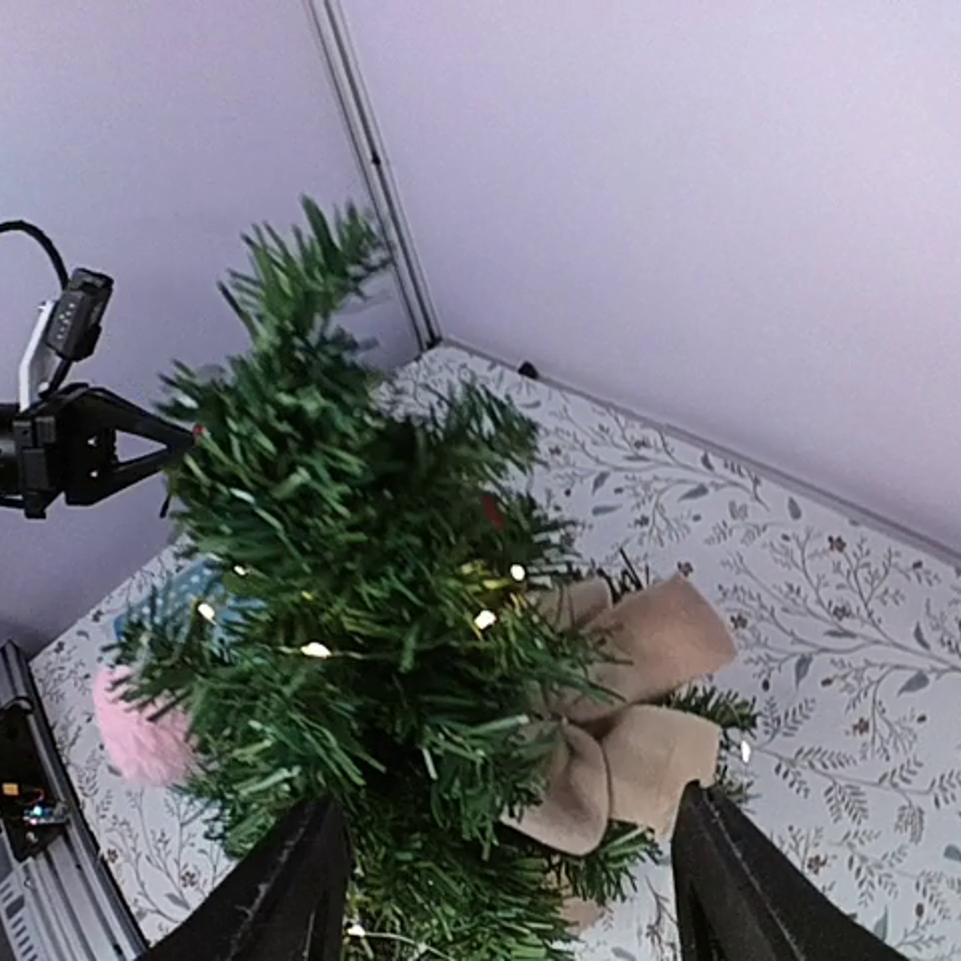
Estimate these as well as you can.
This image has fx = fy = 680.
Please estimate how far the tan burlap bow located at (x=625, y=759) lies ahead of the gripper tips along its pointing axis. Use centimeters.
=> Counting only the direction the gripper points, the tan burlap bow located at (x=625, y=759) is ahead of the jaw tips by 8.1 centimeters.
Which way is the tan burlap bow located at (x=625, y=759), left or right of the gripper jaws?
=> To center on the tan burlap bow located at (x=625, y=759), the arm must translate right.
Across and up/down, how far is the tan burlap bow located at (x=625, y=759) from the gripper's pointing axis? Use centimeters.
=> The sideways and vertical offset from the gripper's axis to the tan burlap bow located at (x=625, y=759) is 3.9 centimeters to the right and 7.9 centimeters down.
